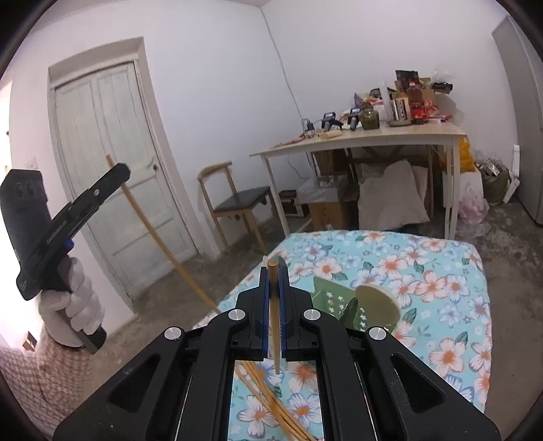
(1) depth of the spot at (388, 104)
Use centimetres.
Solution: 101.1 cm
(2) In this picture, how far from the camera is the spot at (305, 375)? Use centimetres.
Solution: 24.9 cm
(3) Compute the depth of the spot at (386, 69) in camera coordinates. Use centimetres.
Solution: 138.5 cm
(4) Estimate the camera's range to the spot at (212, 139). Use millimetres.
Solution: 1575 mm
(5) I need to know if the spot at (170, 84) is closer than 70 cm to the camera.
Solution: no
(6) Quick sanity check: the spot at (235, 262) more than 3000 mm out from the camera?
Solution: no
